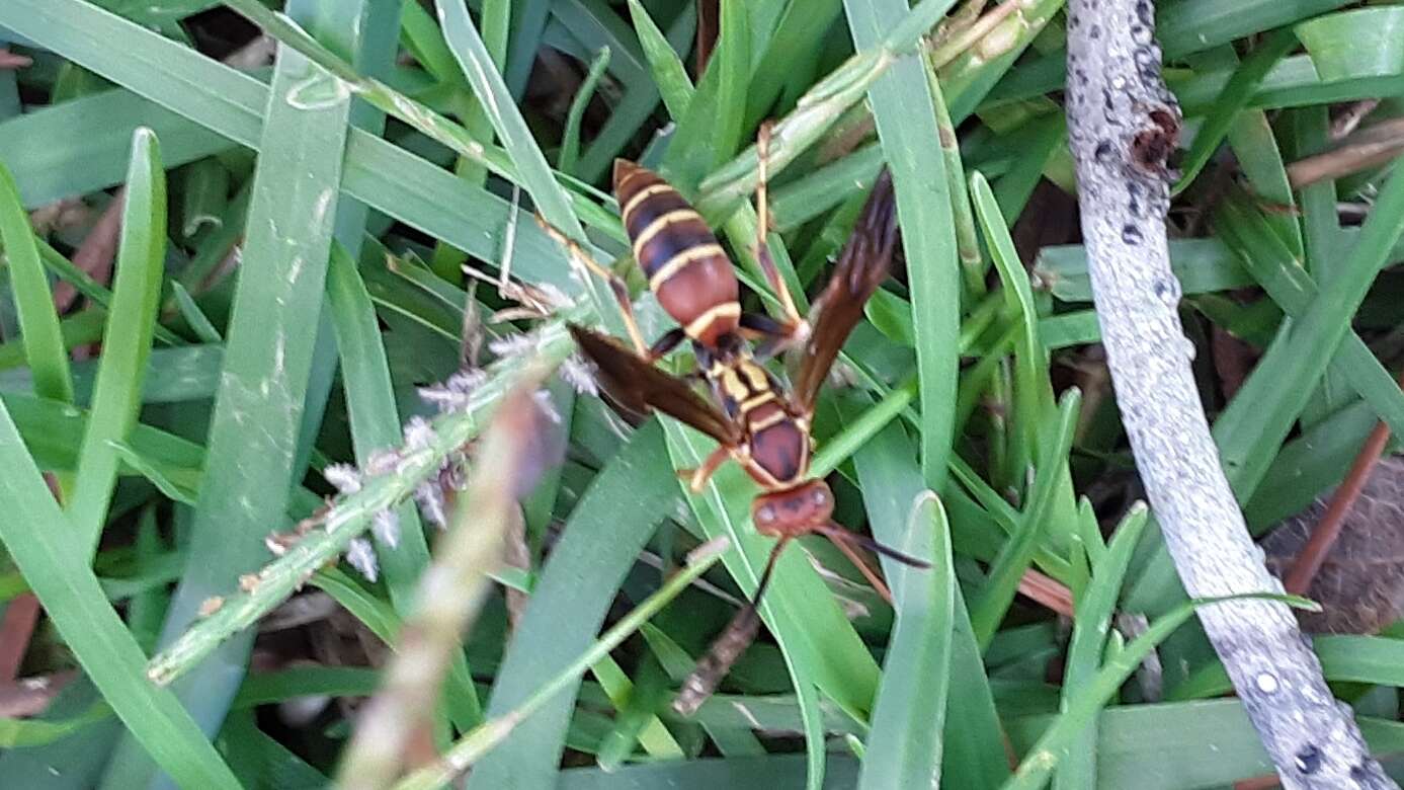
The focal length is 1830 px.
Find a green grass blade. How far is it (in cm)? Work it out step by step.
Pixel: (264, 359)
Edges: (202, 724), (315, 66)
Apparent size = sqrt((315 - 202)^2 + (724 - 66)^2) = 668 px
Actual size: about 3.2 cm
Distance = focal length * actual size / apparent size = 1830 * 3.2 / 668 = 8.8 cm
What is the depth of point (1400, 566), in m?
0.09
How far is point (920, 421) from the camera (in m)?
0.09
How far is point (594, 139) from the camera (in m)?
0.10
